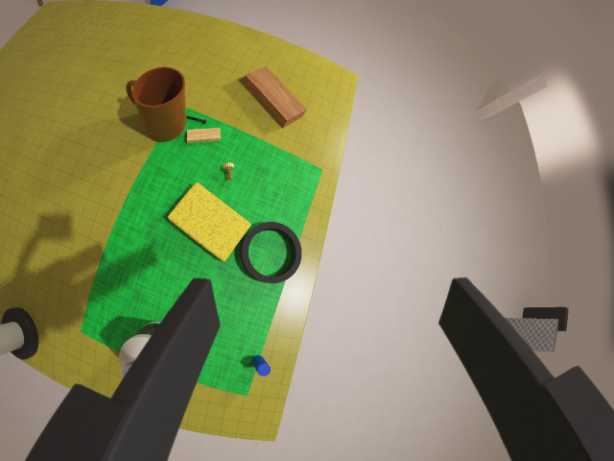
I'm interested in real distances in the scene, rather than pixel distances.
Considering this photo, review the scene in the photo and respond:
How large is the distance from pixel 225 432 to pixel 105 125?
0.581 metres

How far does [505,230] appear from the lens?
208.5 cm

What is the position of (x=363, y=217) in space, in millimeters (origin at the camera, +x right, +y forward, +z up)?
(312, 1385, 72)

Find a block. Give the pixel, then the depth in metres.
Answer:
(203, 135), 0.385 metres

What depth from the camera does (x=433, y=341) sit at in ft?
4.779

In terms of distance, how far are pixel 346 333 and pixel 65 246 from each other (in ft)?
4.059

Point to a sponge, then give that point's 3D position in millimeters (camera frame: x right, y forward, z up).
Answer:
[209,222], at (-144, 355, 12)

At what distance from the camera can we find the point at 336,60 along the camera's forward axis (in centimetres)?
155.7

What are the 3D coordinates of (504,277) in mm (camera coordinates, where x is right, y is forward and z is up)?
(1961, 1958, -463)

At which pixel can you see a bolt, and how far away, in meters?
(228, 170), 0.392 meters

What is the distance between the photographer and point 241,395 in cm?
34.7

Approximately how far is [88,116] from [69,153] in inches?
3.10

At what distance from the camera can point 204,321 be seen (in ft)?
0.251

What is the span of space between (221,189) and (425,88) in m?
2.347

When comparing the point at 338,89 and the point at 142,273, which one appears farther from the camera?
the point at 338,89

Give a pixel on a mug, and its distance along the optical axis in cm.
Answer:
[158,92], 33.2 cm

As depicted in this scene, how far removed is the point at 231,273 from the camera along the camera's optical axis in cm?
38.0

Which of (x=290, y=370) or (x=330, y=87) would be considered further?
(x=330, y=87)

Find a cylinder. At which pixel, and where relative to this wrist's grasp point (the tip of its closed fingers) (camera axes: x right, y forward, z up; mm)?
[261, 365], offset (-77, 239, -168)

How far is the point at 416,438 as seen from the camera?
4.257 ft

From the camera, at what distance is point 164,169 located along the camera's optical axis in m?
0.363

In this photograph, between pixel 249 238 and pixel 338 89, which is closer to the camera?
pixel 249 238
